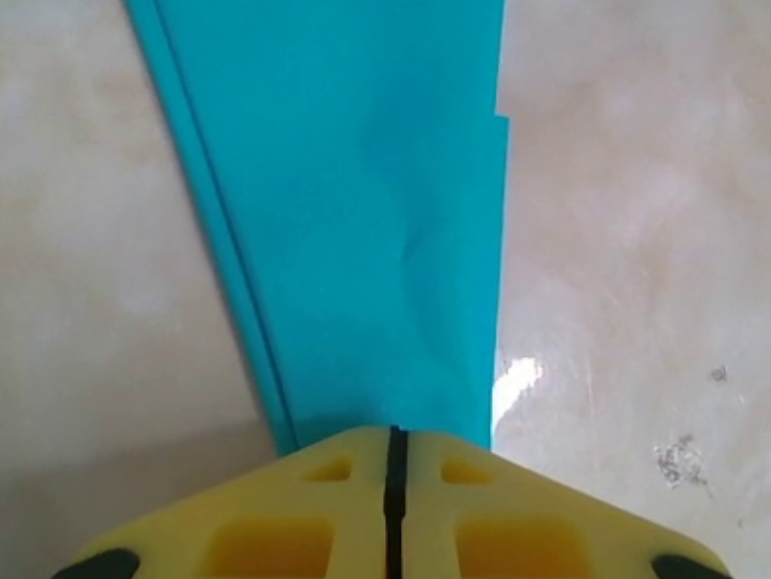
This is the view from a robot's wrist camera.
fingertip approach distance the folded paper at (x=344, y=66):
23 mm
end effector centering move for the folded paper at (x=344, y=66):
left 6 mm, up 44 mm
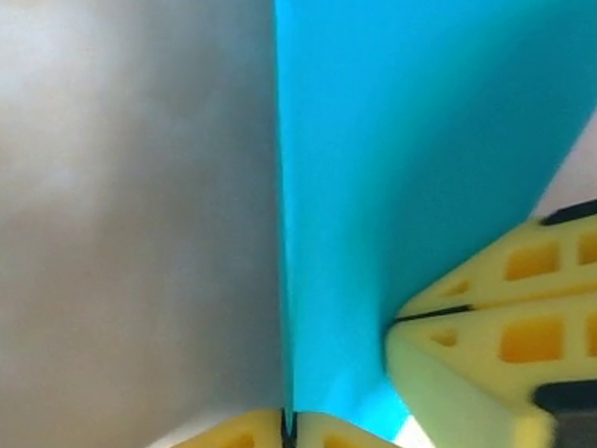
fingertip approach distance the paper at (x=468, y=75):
53 mm
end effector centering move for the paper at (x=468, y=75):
right 35 mm, up 44 mm
